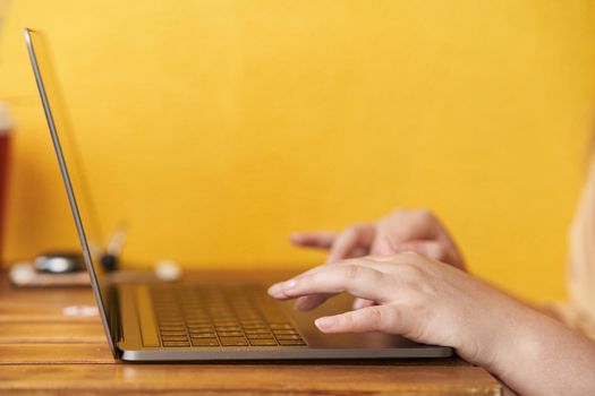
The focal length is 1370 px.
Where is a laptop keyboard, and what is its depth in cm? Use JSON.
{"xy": [220, 318], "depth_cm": 87.8}
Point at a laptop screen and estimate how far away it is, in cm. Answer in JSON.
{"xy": [69, 171], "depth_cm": 84.0}
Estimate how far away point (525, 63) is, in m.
1.305
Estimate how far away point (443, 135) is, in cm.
131.3
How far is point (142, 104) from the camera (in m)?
1.269
